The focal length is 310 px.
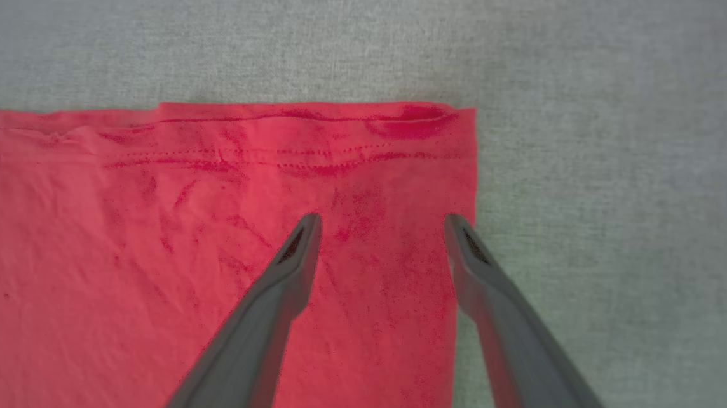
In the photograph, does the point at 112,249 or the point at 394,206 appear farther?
the point at 112,249

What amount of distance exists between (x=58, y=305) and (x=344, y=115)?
0.197 m

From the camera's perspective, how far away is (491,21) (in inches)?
5.42

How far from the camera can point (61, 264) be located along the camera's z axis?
180 mm

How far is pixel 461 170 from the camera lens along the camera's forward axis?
14.1cm

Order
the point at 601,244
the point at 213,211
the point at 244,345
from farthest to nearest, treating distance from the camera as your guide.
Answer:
1. the point at 213,211
2. the point at 601,244
3. the point at 244,345

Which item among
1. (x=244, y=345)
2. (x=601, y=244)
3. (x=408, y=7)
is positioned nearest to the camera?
(x=244, y=345)

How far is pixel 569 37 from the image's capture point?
0.130 metres

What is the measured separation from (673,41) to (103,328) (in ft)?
1.031

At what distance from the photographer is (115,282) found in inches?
6.85

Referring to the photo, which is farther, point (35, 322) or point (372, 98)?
point (35, 322)

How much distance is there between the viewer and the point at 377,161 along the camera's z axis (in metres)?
0.150

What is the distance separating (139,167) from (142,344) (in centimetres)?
9.8

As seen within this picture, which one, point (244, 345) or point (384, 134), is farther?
point (384, 134)

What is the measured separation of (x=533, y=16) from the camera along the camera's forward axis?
0.133 m

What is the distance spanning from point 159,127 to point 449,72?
0.512ft

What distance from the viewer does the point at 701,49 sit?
0.119 m

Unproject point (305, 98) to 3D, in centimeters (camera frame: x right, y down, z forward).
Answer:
(-2.9, -5.4, 15.9)

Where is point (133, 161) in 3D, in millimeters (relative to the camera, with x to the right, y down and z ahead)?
(-130, -24, 178)

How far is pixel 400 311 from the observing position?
0.475ft

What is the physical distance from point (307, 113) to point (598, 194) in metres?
0.138

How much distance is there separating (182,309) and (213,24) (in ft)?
0.502

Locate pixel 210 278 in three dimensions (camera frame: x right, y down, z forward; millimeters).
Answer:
(-80, 39, 164)
